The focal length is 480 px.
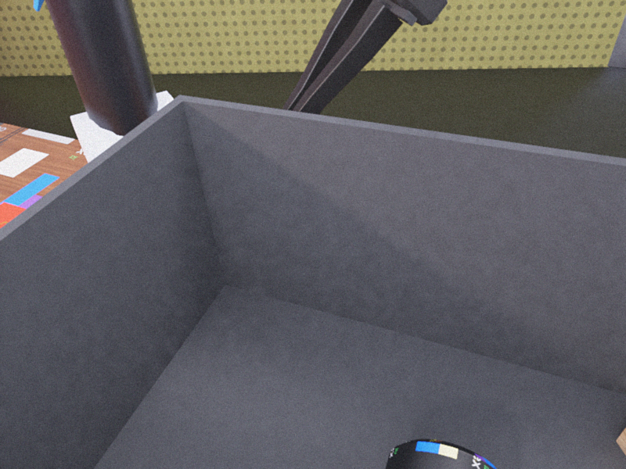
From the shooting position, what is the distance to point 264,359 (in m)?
0.459

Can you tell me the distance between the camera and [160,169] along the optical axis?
0.387 meters

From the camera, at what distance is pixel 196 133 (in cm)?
41.1

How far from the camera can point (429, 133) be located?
0.338 meters

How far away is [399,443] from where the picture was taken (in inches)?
15.45

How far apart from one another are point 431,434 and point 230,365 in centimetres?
18.9

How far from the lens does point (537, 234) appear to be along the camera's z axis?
1.149ft

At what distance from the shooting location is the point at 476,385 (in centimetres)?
42.9

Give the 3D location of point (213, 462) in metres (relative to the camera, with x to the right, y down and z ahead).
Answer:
(-0.080, 0.182, 0.387)

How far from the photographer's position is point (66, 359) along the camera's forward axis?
33.5 centimetres

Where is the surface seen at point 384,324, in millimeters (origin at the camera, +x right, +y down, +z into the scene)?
(71, 89, 477)

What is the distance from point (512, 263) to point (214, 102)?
267 millimetres

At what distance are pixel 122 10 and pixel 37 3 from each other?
50.0 centimetres

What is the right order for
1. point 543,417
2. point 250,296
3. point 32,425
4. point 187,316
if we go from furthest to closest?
point 250,296, point 187,316, point 543,417, point 32,425

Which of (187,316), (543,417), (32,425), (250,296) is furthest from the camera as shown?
(250,296)

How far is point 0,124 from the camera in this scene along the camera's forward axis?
86.6cm

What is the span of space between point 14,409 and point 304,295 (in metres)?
0.267

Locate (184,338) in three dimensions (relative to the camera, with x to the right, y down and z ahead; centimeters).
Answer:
(-12.7, 10.2, 47.7)

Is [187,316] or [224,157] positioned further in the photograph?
[187,316]

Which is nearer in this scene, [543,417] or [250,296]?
[543,417]

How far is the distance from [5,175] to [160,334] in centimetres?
47.8

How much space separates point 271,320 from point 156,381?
0.122 metres

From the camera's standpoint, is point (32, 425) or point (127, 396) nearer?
point (32, 425)
